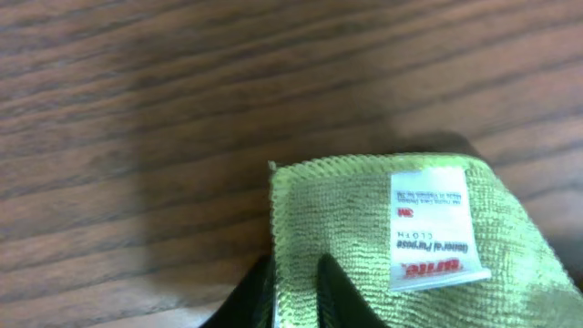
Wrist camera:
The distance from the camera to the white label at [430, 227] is 90 millimetres.
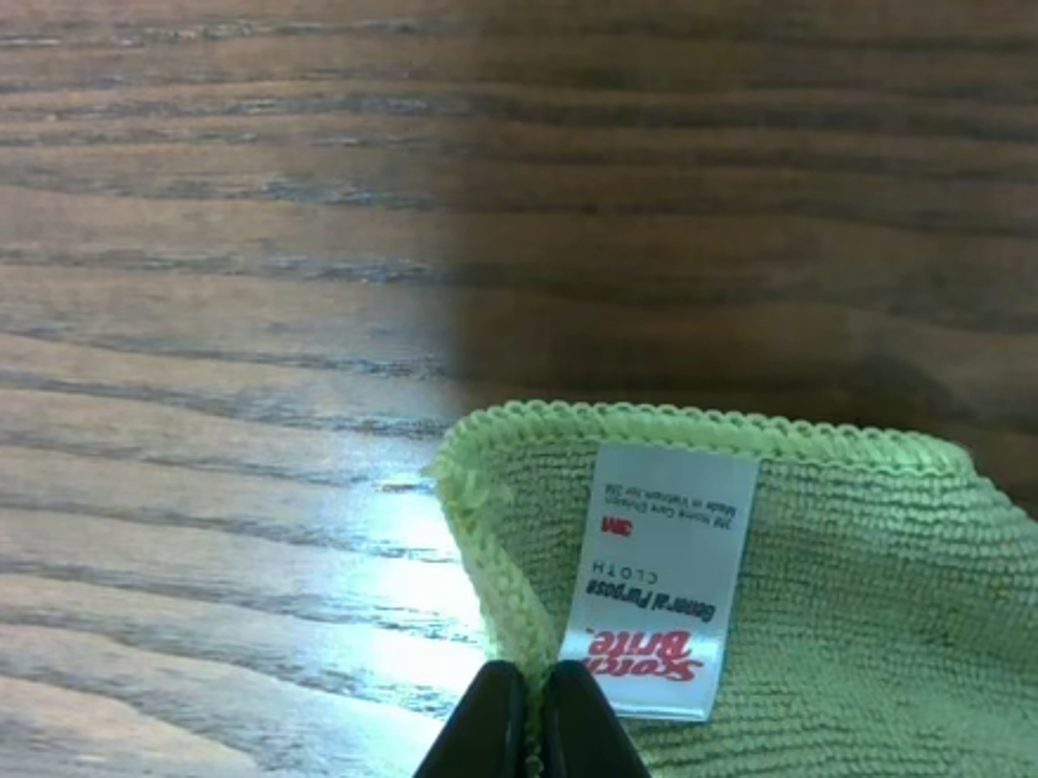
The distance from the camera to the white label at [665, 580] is 106 millimetres.
